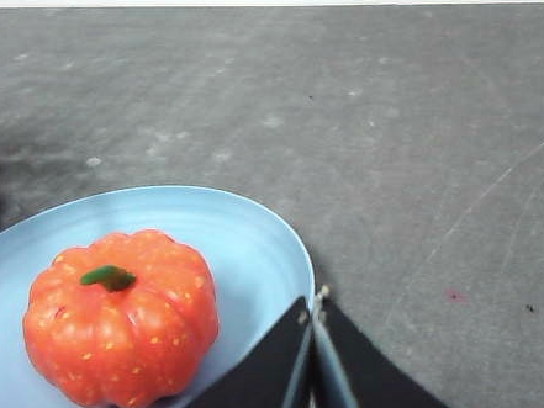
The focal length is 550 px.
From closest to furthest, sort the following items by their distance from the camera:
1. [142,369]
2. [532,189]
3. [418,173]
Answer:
[142,369]
[532,189]
[418,173]

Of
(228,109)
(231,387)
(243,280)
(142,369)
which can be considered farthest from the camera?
(228,109)

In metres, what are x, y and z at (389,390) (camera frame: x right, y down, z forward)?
(0.018, 0.029, 0.084)

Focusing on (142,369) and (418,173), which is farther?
(418,173)

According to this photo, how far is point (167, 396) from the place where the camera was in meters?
0.253

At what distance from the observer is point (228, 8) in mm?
771

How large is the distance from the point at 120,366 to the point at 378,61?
16.92 inches

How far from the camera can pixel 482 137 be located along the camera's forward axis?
1.349 feet

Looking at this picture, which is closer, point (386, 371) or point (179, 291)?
point (386, 371)

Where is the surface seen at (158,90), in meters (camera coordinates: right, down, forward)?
(-0.110, -0.111, 0.552)

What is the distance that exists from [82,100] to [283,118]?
0.204 metres

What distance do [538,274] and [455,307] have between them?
0.172ft

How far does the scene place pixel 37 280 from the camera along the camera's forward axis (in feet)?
0.816

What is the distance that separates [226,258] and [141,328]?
0.346ft

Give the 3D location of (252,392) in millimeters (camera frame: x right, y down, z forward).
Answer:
(-3, 29, 85)

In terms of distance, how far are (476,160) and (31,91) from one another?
436 mm

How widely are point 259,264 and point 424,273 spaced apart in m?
0.092

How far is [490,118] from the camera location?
43.4 cm

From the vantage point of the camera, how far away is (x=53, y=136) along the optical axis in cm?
48.9

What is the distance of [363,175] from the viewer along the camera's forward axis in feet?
1.267

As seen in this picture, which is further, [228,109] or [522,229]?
[228,109]

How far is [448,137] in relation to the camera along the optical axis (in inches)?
16.41

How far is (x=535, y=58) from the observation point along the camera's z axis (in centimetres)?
52.3
